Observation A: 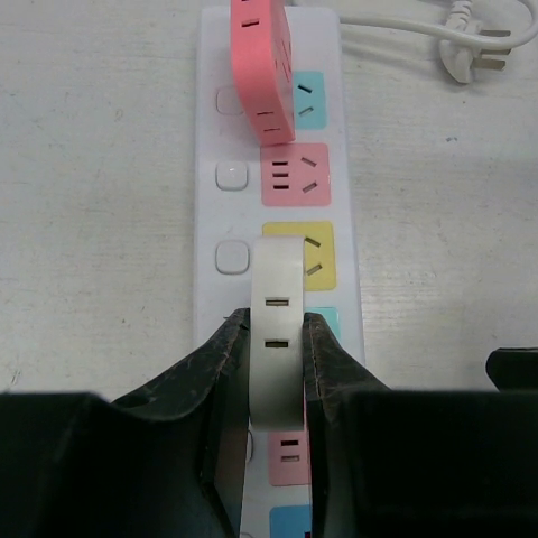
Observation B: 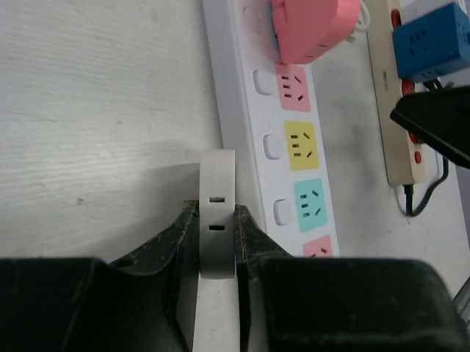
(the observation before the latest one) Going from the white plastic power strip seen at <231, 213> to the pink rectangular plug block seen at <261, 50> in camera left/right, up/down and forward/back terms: 1.8 cm right, 5.6 cm up and 4.5 cm back.
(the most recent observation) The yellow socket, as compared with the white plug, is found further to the right in the image.
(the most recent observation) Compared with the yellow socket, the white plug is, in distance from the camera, closer.
